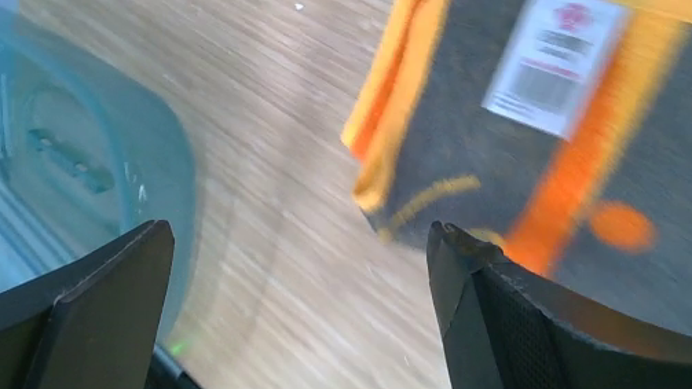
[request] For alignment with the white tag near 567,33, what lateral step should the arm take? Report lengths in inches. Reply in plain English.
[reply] Measured sideways from the fingers, the position of the white tag near 567,33 is 3.6 inches right.
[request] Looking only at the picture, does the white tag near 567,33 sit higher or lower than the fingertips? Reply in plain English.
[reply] The white tag near 567,33 is higher in the picture.
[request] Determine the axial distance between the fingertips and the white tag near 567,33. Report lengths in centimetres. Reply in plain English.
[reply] The forward offset of the white tag near 567,33 from the gripper's fingertips along the approach axis is 7.1 centimetres.
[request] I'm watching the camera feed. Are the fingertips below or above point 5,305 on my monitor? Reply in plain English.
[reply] In the image, the fingertips are above point 5,305.
